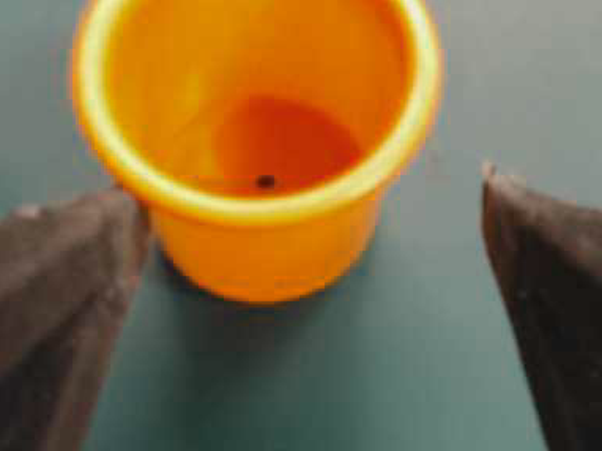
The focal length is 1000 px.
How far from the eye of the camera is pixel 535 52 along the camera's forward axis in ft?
0.727

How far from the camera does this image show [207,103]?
18.7 centimetres

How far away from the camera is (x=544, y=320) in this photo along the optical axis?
141 mm

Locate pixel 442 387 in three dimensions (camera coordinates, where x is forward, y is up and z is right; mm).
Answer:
(195, -31, 27)

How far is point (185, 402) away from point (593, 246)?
9.9 centimetres

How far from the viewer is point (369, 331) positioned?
0.656ft

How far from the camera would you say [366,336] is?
199 millimetres

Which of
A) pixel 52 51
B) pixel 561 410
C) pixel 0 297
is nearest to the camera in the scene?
pixel 0 297

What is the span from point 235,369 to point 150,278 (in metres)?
0.026

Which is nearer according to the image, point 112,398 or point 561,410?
point 561,410

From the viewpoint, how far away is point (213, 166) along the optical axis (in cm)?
19.7

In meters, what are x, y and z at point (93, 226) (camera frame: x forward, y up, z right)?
(0.137, 0.000, -0.028)

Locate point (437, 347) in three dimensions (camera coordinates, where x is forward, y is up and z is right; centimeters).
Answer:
(19.8, -2.4, 2.7)

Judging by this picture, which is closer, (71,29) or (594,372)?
(594,372)

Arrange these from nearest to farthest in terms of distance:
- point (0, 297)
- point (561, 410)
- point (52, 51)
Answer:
1. point (0, 297)
2. point (561, 410)
3. point (52, 51)

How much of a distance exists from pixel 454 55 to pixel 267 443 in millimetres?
94

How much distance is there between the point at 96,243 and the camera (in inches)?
5.47

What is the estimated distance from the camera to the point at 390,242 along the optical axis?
207 mm

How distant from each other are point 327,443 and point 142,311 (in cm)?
4.5

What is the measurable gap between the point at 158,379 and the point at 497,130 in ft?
0.289

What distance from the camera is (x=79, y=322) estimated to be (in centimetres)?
14.3

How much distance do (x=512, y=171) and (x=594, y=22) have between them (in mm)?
42
